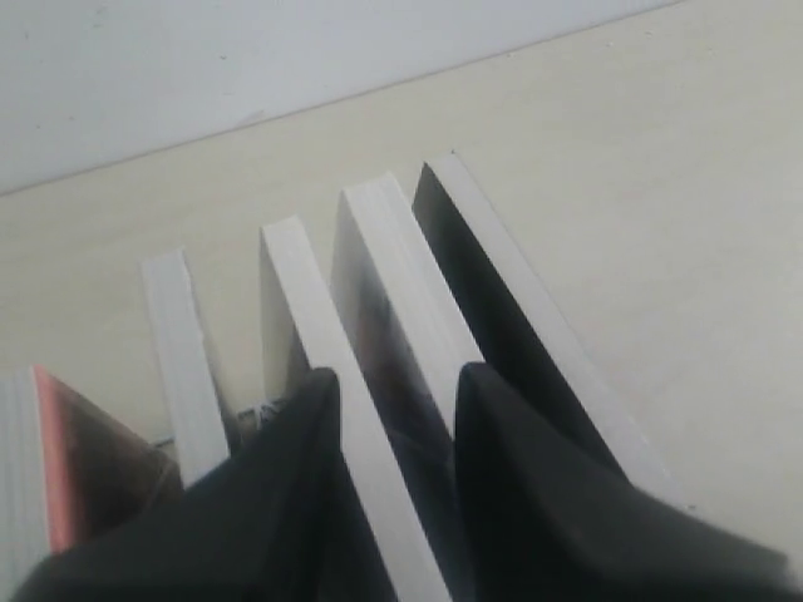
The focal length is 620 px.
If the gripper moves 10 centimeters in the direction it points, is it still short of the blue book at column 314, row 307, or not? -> Nope.
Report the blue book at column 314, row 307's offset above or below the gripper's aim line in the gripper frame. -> 0.3 centimeters up.
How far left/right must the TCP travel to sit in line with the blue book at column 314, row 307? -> 2.5 centimeters to the left.
